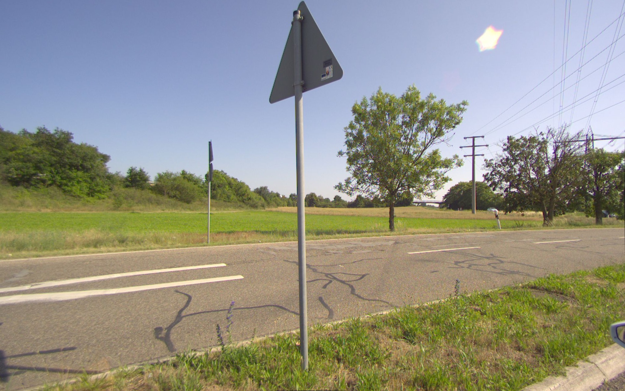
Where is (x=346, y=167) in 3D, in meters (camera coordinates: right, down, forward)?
(1.83, -1.68, 18.48)

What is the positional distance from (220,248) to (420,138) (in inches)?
533

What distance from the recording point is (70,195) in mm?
41277

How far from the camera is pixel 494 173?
77.3 feet

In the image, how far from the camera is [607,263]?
21.7 feet

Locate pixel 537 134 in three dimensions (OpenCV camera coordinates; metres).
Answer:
(14.94, -4.05, 21.48)

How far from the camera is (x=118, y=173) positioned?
5642 centimetres

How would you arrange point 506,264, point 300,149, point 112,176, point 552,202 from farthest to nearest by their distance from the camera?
point 112,176 > point 552,202 > point 506,264 > point 300,149

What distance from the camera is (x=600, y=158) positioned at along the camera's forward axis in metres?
24.7

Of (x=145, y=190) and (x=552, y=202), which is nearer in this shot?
(x=552, y=202)

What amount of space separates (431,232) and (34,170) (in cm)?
4974

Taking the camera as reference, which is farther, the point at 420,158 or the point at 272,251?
the point at 420,158

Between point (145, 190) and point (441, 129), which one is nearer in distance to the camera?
point (441, 129)

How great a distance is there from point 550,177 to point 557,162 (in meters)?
1.34

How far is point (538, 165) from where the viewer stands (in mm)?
23309

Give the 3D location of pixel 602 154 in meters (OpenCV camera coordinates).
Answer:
(21.47, -3.10, 23.96)

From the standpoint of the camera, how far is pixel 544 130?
21.0 m

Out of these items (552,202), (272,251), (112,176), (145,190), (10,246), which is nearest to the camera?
(272,251)

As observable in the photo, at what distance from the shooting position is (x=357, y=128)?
692 inches

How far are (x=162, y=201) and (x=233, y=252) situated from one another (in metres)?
50.7

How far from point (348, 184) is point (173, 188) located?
5086cm

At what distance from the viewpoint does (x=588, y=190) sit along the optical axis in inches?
899

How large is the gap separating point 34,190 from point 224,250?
44.9 m
